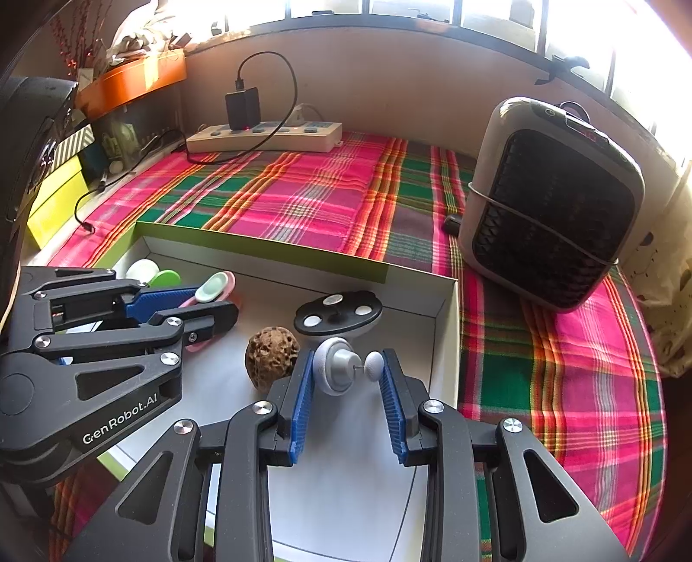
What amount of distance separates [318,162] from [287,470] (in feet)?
1.01

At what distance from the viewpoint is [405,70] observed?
0.967 feet

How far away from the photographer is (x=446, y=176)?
295 mm

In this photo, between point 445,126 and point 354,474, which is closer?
point 354,474

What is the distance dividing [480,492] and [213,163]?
0.44 metres

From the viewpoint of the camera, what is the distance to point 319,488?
95 mm

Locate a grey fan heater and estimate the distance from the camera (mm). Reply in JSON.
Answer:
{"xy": [549, 208], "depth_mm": 115}

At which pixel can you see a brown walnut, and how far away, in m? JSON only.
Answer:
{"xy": [272, 358], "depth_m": 0.110}

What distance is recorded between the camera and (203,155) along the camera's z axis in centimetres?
33.8

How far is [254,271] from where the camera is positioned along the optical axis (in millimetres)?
166

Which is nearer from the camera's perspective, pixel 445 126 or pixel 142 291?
pixel 142 291

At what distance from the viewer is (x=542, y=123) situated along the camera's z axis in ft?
0.30

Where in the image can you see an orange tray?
(130, 82)

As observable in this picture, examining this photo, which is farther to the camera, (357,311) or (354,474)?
(357,311)

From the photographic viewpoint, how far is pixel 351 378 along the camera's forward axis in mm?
111

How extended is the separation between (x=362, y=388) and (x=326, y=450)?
36mm

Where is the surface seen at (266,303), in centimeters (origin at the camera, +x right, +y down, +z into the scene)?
(-4.8, 0.8, 15.9)

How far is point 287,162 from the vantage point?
298 mm

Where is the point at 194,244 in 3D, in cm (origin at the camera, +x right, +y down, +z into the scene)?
(-10.4, -3.2, 16.4)

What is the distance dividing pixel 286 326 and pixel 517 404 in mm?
143
